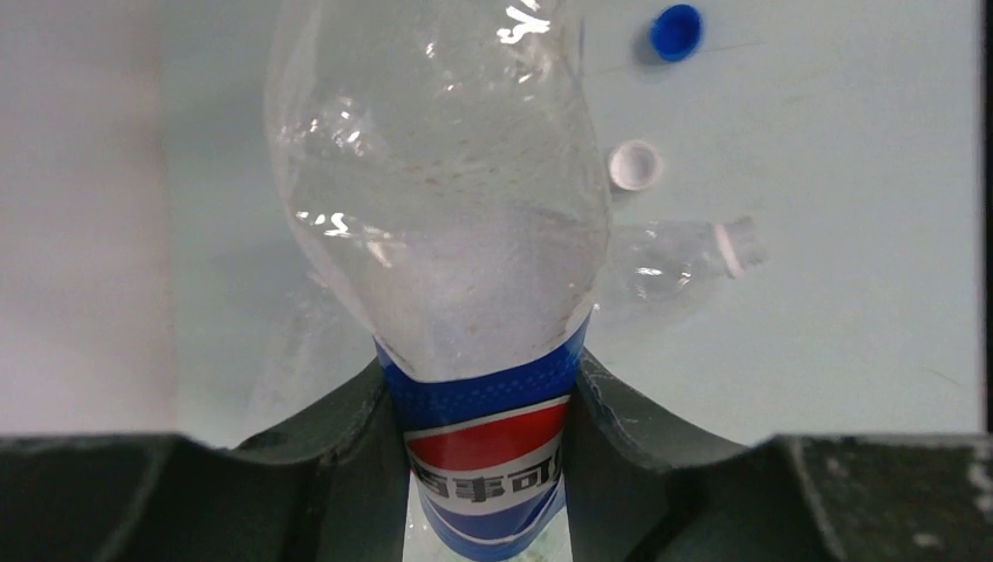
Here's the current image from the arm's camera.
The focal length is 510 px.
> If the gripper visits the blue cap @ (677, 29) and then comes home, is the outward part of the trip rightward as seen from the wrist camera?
Yes
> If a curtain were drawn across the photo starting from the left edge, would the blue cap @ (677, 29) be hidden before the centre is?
No
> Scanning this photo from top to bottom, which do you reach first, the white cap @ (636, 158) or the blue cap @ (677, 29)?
The blue cap
